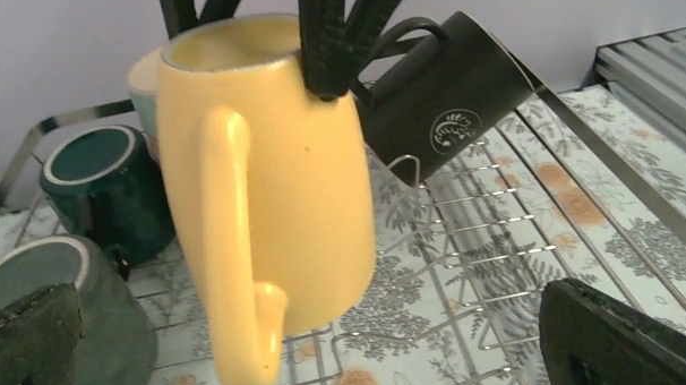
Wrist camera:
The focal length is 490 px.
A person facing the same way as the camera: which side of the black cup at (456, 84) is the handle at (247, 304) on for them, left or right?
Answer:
Left
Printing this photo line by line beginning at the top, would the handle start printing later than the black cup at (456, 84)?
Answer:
Yes
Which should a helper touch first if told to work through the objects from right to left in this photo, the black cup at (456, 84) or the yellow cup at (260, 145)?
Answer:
The black cup
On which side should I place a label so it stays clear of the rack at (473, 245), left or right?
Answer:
Left
